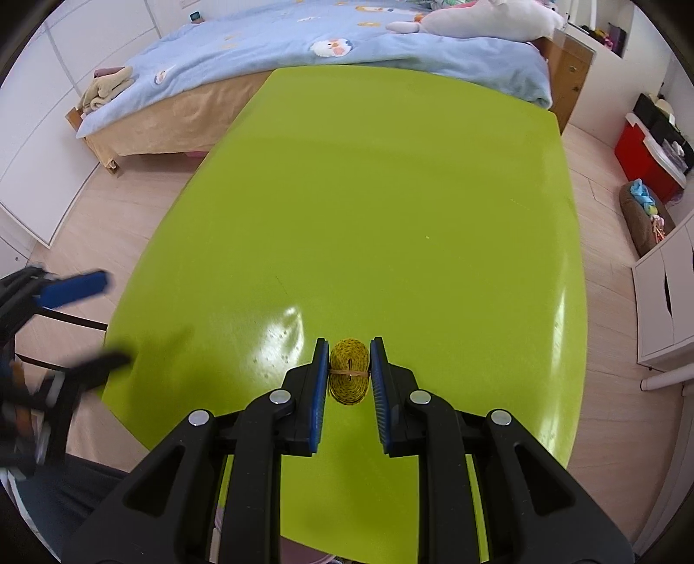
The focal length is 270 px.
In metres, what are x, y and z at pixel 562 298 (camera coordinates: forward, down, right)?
(0.171, 0.015, 0.183)

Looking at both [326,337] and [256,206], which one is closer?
[326,337]

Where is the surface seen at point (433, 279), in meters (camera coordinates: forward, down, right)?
(0.187, -0.001, 0.063)

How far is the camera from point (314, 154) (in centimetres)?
25.1

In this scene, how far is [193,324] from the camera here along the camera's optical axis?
189mm

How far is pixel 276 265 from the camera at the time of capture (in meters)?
0.203

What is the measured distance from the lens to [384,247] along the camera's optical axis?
20.1cm

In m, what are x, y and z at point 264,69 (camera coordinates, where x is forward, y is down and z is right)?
(0.395, -0.430, -0.166)

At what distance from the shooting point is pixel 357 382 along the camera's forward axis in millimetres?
113

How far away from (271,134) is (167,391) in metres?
0.293

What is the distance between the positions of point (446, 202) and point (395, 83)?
243mm

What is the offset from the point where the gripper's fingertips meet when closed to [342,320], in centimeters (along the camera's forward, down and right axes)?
(5.2, -1.0, -0.4)

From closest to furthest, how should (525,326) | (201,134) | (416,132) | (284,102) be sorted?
(525,326)
(416,132)
(284,102)
(201,134)

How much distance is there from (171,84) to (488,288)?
0.840 metres

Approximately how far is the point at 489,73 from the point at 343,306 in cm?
44.5

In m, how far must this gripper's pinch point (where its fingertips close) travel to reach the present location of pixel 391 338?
0.052

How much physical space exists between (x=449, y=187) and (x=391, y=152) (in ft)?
0.228

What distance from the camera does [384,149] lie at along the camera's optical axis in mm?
247

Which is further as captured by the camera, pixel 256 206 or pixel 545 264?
pixel 256 206

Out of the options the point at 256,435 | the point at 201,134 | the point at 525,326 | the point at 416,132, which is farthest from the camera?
the point at 201,134

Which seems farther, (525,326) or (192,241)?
(192,241)

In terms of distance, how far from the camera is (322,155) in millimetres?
250

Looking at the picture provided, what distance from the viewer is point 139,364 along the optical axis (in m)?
0.177

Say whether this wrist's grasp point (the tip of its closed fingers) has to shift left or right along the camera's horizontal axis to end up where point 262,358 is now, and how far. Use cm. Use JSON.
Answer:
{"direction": "left", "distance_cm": 6.0}

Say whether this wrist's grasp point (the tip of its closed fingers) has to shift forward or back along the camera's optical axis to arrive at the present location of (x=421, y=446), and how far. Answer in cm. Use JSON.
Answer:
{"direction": "back", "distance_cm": 6.4}

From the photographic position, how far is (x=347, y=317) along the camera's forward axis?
18.1 centimetres

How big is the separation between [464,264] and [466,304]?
32 millimetres
